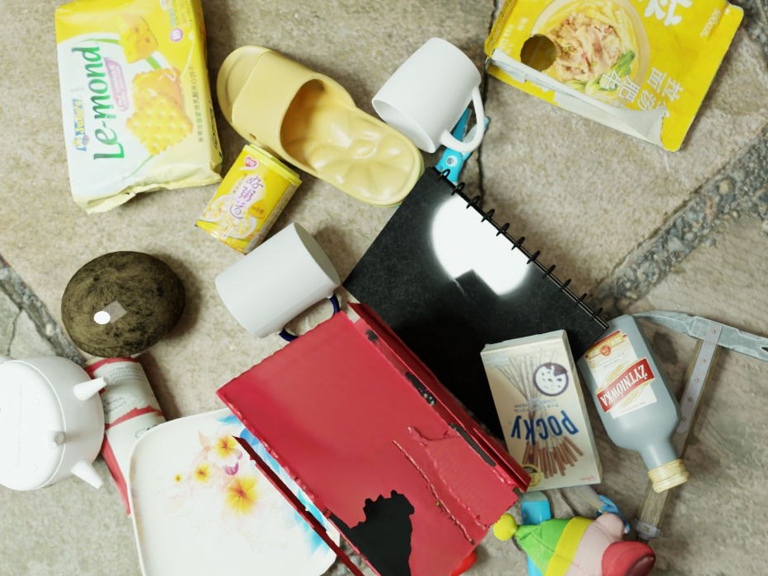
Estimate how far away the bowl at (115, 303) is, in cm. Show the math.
Edge pixels: (61, 303), (185, 303)
Actual size ≈ 12.7 cm
Size in pixels = 185 - 61 = 124 px
Focal length ≈ 760 px
Distance from the camera = focal length × actual size / size in pixels = 760 × 12.7 / 124 = 77.8 cm
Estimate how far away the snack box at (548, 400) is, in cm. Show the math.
Edge pixels: (523, 337), (564, 487)
Actual size ≈ 14.9 cm
Size in pixels = √((564 - 523)² + (487 - 337)²) = 156 px
Distance from the camera = focal length × actual size / size in pixels = 760 × 14.9 / 156 = 72.6 cm
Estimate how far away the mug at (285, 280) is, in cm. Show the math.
Edge pixels: (231, 315), (324, 251)
Actual size ≈ 11.5 cm
Size in pixels = √((324 - 231)² + (315 - 251)²) = 113 px
Distance from the camera = focal length × actual size / size in pixels = 760 × 11.5 / 113 = 77.3 cm
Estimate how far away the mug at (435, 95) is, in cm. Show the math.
Edge pixels: (395, 71), (480, 143)
Actual size ≈ 11.3 cm
Size in pixels = √((480 - 395)² + (143 - 71)²) = 111 px
Distance from the camera = focal length × actual size / size in pixels = 760 × 11.3 / 111 = 77.4 cm
